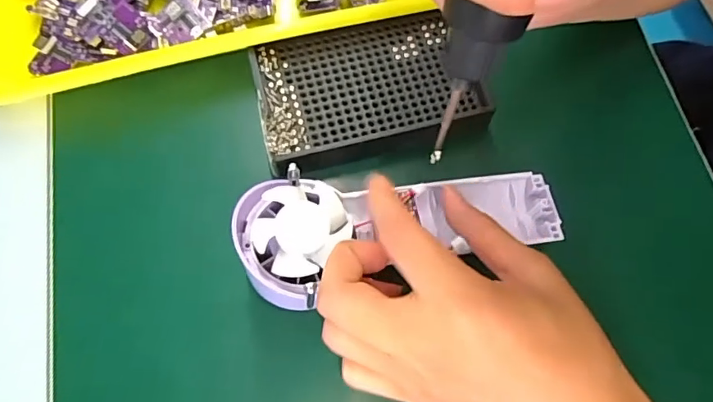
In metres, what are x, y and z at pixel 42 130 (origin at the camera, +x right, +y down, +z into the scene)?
(-0.194, -0.043, 0.303)

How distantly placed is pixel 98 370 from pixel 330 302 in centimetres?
31.7

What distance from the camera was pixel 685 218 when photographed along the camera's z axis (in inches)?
12.74

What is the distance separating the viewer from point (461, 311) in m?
0.195

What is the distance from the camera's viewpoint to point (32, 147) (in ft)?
1.022

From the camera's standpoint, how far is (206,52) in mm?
298

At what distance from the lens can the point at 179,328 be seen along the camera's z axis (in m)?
0.466

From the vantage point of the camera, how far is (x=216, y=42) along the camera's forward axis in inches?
11.75

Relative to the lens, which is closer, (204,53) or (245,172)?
(204,53)

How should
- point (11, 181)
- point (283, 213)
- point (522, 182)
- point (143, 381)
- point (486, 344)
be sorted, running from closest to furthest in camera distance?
point (486, 344), point (283, 213), point (522, 182), point (11, 181), point (143, 381)

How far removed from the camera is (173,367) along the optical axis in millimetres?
450

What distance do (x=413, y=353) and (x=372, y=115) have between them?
5.98 inches

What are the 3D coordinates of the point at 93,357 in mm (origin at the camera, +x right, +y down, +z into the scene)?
(-227, 135, 425)

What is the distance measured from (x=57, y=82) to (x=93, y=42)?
36 mm

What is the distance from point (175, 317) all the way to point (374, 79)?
30.8 cm

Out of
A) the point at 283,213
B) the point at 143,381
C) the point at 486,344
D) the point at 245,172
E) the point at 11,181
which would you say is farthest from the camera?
the point at 245,172

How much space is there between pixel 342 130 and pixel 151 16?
13.9 centimetres

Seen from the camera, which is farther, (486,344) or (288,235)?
(288,235)

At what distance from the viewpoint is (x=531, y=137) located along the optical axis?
0.345m

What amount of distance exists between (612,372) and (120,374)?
0.394m

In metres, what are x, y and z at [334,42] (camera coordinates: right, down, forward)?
(-0.014, -0.102, 0.317)

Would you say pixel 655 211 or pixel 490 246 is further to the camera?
pixel 655 211

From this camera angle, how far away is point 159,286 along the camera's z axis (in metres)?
0.466
